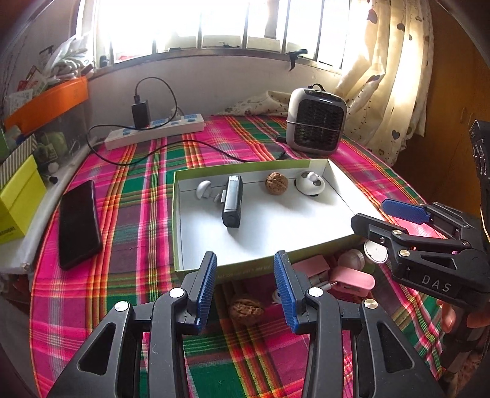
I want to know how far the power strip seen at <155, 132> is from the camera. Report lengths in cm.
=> About 37.8 centimetres from the camera.
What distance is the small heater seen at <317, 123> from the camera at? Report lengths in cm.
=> That's 31.7 centimetres.
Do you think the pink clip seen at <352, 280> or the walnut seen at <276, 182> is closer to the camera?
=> The pink clip is nearer.
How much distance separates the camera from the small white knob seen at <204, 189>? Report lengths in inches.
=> Roughly 8.9 inches from the viewpoint.
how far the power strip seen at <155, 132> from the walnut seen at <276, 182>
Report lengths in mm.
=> Estimated: 317 millimetres.
